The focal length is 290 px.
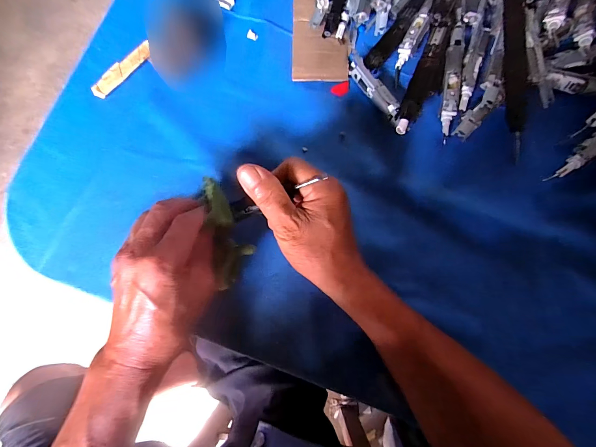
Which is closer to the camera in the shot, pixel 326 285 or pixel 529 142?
pixel 326 285

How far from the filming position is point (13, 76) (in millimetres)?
1080

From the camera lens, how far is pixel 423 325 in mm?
246

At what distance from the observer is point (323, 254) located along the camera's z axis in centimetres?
23.9

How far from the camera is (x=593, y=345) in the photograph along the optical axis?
283 millimetres

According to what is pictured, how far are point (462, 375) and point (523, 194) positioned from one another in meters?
0.203

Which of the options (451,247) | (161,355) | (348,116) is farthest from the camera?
(348,116)

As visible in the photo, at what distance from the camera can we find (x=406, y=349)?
0.234m

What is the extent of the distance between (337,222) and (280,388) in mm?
280

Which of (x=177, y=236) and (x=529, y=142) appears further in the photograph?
(x=529, y=142)

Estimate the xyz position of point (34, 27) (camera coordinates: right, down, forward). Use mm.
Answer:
(-974, -724, 1087)

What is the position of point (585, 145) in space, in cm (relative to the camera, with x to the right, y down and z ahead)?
(30.0, -8.1, 30.7)

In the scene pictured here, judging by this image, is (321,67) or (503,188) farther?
(321,67)

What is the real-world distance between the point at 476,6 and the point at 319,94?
0.203 metres

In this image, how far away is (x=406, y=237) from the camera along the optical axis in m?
0.304

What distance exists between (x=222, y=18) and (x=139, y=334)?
0.375 metres

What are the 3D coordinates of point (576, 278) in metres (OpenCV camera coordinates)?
(0.271, 0.054, 0.287)

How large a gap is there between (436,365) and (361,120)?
26.0cm

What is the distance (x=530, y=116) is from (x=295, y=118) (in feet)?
0.838

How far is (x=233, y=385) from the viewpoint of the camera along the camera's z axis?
414 mm

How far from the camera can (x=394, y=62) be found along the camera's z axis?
349 millimetres

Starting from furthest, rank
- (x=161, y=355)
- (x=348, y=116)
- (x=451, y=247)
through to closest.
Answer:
(x=348, y=116), (x=451, y=247), (x=161, y=355)

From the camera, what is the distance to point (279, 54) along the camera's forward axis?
359 mm
